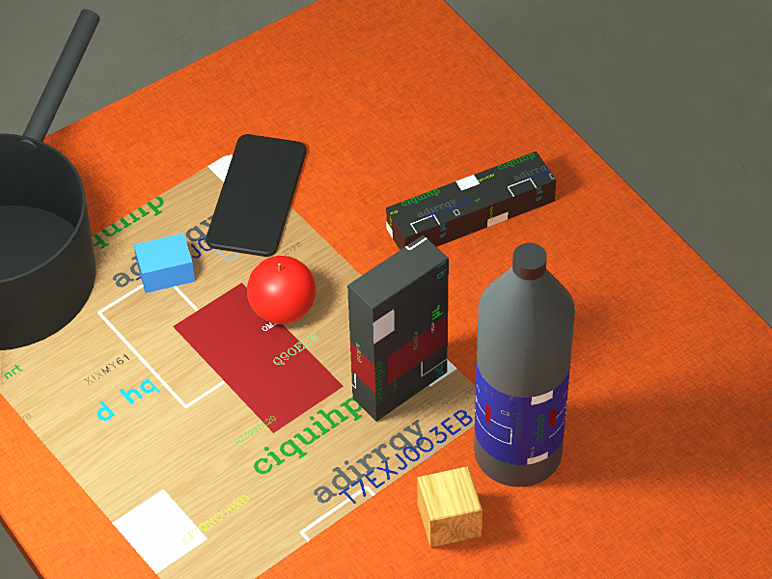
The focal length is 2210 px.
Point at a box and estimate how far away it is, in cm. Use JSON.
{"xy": [399, 327], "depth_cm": 212.8}
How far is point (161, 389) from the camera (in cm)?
225.0
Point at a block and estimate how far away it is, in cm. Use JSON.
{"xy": [450, 507], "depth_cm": 210.1}
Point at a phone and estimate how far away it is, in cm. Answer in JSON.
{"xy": [256, 195], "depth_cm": 239.3}
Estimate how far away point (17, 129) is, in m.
3.473
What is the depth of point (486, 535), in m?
2.141
